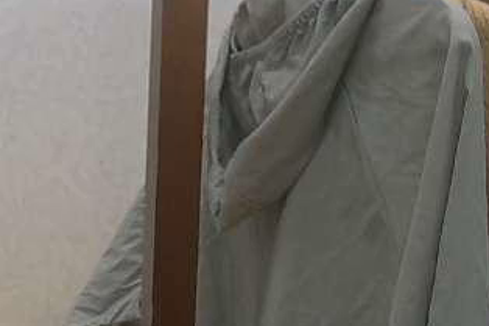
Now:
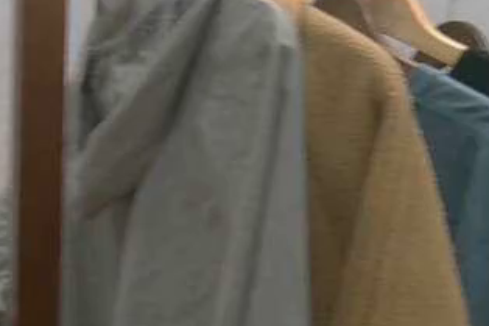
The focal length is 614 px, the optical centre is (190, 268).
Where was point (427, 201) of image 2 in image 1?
out of view
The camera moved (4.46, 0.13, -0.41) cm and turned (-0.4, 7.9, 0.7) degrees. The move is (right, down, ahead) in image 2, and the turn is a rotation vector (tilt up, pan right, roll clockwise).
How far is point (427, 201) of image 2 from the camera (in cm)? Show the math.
Match in image 1: out of view, so can't triangulate
Estimated depth: about 35.3 cm
